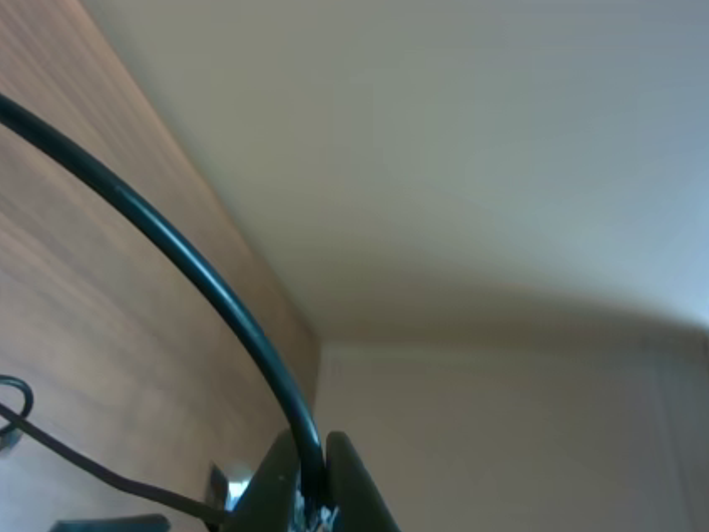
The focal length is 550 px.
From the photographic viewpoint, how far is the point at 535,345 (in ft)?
3.557

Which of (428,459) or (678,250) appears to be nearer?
(678,250)

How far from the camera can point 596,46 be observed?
52.0cm

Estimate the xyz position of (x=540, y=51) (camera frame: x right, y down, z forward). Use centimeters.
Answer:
(17.8, -20.6, 52.9)

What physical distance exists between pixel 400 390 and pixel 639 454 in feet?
1.404

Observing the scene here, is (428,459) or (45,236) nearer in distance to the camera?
(45,236)

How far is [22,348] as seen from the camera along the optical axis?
423 millimetres

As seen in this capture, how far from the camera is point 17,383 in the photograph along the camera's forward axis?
0.418 metres

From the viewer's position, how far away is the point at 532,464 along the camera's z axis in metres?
0.986

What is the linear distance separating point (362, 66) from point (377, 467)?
0.757 meters

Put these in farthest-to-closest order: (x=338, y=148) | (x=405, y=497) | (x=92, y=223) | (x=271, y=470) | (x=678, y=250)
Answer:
(x=405, y=497) → (x=678, y=250) → (x=338, y=148) → (x=92, y=223) → (x=271, y=470)

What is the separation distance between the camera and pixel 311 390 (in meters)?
1.099

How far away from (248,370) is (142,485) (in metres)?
0.273

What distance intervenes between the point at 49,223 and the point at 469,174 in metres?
0.474

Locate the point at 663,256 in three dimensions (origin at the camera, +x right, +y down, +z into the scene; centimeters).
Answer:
(44.3, -1.3, 80.7)

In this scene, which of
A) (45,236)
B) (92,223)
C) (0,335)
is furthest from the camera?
(92,223)

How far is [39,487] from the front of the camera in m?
0.435

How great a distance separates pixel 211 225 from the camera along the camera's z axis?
72.7cm

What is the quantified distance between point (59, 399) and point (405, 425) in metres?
0.729

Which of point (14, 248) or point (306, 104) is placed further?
point (306, 104)

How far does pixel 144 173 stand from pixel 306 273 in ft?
1.266

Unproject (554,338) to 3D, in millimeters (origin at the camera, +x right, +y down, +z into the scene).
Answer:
(379, 139, 1059)

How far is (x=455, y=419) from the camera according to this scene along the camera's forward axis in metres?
1.051
